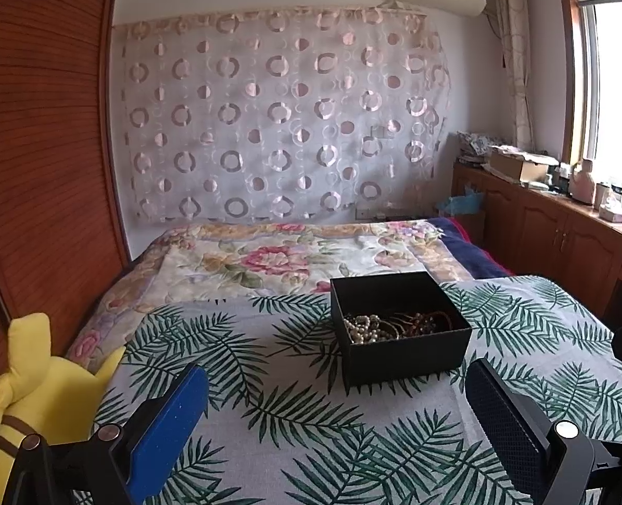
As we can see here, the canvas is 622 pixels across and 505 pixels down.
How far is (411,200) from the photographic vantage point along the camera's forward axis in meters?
2.26

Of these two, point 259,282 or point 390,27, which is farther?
point 390,27

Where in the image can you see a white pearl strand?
(365, 327)

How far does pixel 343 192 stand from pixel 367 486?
212.0 cm

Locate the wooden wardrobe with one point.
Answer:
(26, 154)

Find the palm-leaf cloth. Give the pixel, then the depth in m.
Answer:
[318, 451], 0.232 m

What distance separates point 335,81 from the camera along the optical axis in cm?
190.5

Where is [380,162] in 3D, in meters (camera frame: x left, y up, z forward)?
(-0.474, 0.639, 2.146)

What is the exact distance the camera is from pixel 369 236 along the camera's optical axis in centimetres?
143.7

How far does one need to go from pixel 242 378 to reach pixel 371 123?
2.06 meters

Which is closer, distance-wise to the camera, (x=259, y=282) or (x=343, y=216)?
(x=259, y=282)

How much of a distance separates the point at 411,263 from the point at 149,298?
937 millimetres

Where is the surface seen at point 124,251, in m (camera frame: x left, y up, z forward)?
(0.827, 0.017, 1.248)

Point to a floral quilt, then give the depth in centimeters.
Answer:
[287,258], 126.3 centimeters

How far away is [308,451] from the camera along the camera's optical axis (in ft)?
0.76

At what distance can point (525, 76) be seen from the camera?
1607mm

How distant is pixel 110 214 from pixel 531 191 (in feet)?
6.72

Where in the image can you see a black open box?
(398,331)

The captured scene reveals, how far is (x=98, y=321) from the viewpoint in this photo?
2.521 feet

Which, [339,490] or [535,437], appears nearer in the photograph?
[535,437]

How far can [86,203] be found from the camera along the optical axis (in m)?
0.95

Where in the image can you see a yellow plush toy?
(34, 414)

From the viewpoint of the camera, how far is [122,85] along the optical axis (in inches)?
67.43
